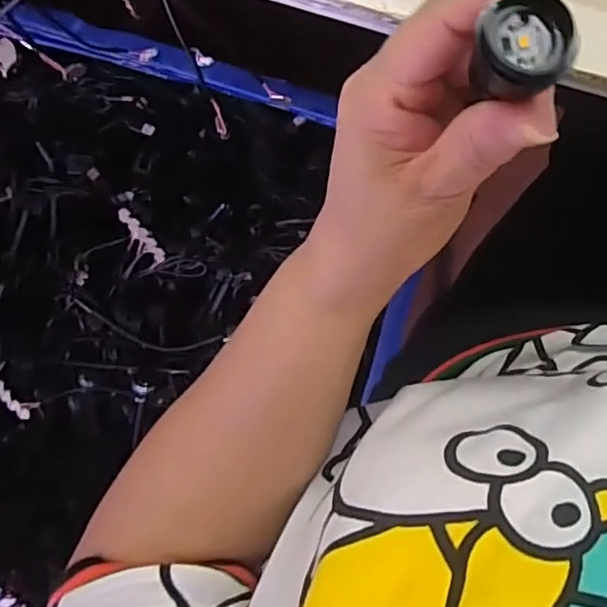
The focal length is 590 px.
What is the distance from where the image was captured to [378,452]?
0.820ft

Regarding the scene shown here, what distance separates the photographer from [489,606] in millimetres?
189

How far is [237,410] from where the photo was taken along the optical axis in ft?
0.93

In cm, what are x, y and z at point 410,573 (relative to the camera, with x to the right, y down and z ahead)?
(3.6, 8.1, 19.9)

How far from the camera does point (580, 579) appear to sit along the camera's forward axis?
193mm

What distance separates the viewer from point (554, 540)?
0.646ft

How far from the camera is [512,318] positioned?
0.47 metres

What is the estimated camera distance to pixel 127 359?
80.6 cm

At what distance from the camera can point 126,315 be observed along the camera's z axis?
2.531ft

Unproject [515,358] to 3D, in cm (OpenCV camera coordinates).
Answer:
(11.8, 2.9, 31.8)

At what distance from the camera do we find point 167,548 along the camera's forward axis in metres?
0.30
